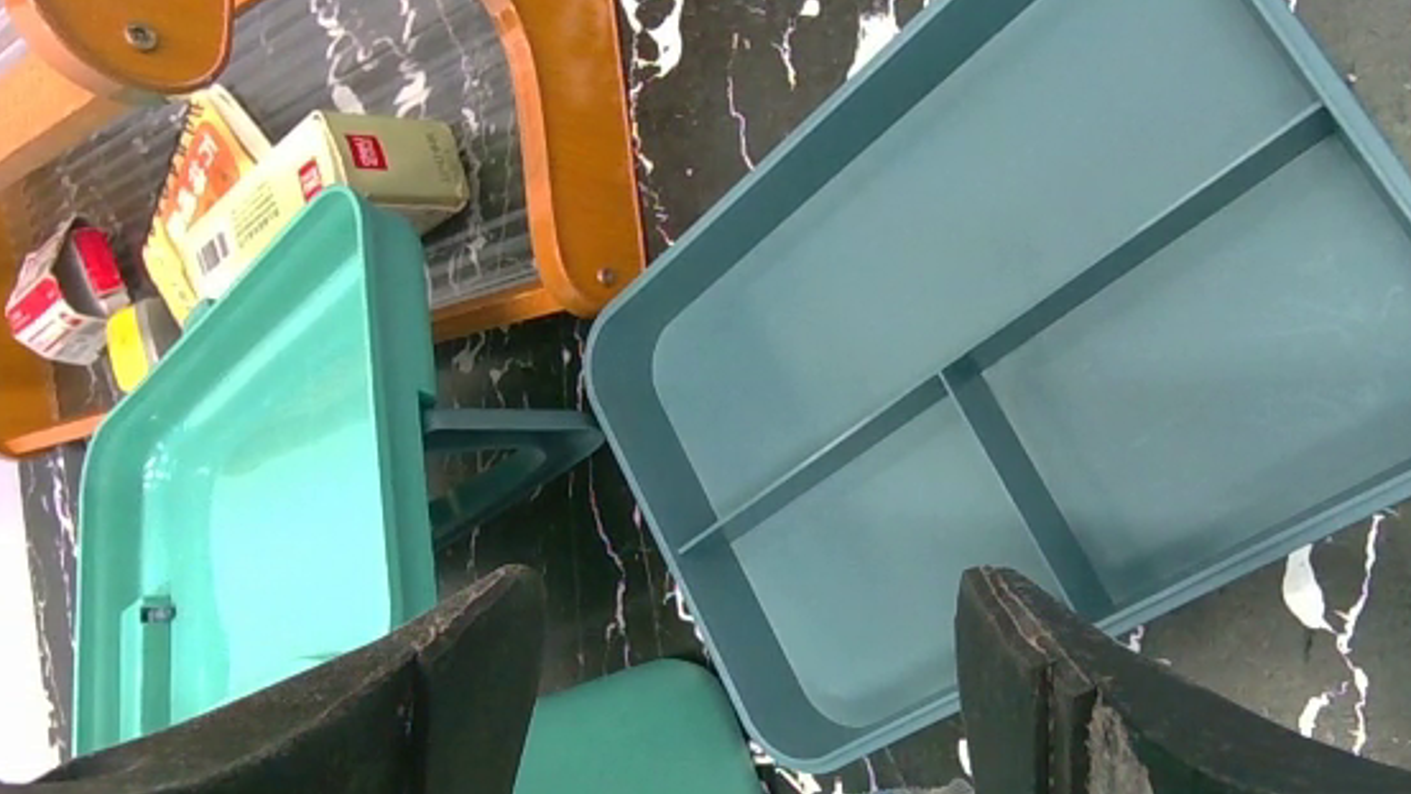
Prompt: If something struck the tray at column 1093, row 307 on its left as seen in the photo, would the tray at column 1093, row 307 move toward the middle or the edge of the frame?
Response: the edge

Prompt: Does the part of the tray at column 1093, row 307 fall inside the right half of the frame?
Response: yes

